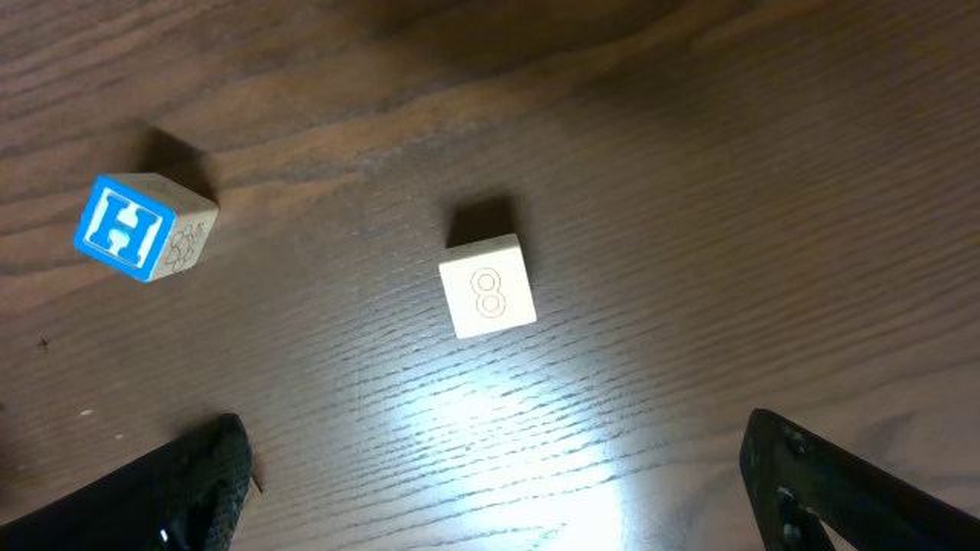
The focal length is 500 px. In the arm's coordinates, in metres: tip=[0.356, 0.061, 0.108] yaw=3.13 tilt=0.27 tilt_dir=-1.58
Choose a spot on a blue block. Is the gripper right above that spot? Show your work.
Blue block: pixel (127, 222)
Where the gripper would land: (486, 329)
Gap right in the image ≈ -0.128 m
Gap up in the image ≈ 0.039 m
Image right, in the arm's axes = (cos(yaw), sin(yaw)) = (cos(3.13), sin(3.13)) = (-1.000, 0.012)
Image up, in the arm's axes = (-sin(yaw), cos(yaw)) = (-0.012, -1.000)
Move = gap right × image right + gap up × image up = -0.128 × (-1.000, 0.012) + 0.039 × (-0.012, -1.000) = (0.128, -0.041) m
New position = tip + move = (0.356, 0.061) + (0.128, -0.041) = (0.484, 0.020) m
Distance to move = √(0.128² + (-0.041)²) = 0.134 m
Lined up (within 0.02 m)? 0.134 ≥ 0.02, so no
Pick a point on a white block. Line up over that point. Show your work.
White block: pixel (481, 267)
Where the gripper would land: (486, 329)
Gap right in the image ≈ -0.002 m
Gap up in the image ≈ 0.023 m
Image right, in the arm's axes = (cos(yaw), sin(yaw)) = (cos(3.13), sin(3.13)) = (-1.000, 0.012)
Image up, in the arm's axes = (-sin(yaw), cos(yaw)) = (-0.012, -1.000)
Move = gap right × image right + gap up × image up = -0.002 × (-1.000, 0.012) + 0.023 × (-0.012, -1.000) = (0.002, -0.023) m
New position = tip + move = (0.356, 0.061) + (0.002, -0.023) = (0.358, 0.038) m
Distance to move = √(0.002² + (-0.023)²) = 0.023 m
Lined up already (within 0.02 m)? 0.023 ≥ 0.02, so no
